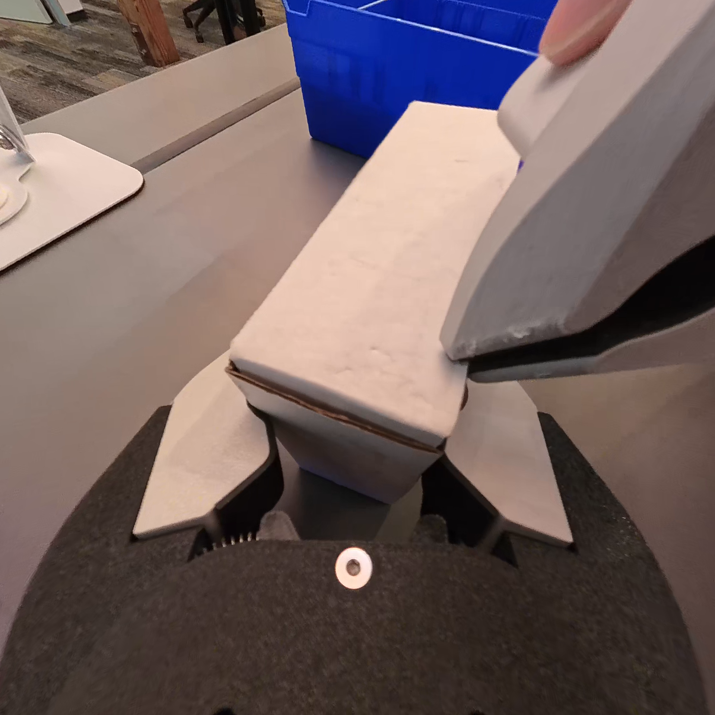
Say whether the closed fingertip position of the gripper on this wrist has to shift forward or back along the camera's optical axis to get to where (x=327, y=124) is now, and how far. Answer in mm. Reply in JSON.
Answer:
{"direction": "forward", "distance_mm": 154}

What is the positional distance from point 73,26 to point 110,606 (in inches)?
174.02

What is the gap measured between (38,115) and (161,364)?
2764 millimetres

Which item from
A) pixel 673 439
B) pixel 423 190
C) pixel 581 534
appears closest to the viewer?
pixel 581 534

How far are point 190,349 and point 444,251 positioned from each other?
0.169 meters

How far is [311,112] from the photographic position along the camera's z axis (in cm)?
29.8

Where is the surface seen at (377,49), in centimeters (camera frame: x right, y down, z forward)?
(1.5, -23.0, 22.4)

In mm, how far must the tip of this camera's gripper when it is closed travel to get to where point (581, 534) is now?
106

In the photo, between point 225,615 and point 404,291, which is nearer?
point 225,615

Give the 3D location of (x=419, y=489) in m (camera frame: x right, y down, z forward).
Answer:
(0.032, 0.067, 0.152)

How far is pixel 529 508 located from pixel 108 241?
0.311m

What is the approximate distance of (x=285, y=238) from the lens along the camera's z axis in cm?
24.3

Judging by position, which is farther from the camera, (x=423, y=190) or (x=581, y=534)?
(x=423, y=190)

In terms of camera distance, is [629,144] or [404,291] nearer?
[629,144]

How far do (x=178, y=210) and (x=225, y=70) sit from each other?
1.002 ft

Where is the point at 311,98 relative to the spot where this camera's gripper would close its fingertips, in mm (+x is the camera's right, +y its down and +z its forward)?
(-43, -239, 143)

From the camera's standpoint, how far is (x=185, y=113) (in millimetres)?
343

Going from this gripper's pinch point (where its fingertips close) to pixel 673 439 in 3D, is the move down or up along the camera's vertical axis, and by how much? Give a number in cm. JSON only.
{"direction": "down", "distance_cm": 5.5}

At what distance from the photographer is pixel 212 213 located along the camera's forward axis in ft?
0.837

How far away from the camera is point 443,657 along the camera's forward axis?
0.041 m

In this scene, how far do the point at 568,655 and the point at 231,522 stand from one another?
0.061 m

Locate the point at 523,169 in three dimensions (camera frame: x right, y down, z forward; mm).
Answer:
(24, -27, 43)

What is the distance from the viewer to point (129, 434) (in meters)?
0.160

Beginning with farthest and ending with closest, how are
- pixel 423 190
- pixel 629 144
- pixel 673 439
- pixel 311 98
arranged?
pixel 311 98 > pixel 673 439 > pixel 423 190 > pixel 629 144

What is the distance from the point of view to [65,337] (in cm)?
18.9

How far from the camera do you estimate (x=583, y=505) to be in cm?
6.3

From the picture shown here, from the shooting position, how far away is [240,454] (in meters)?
0.073
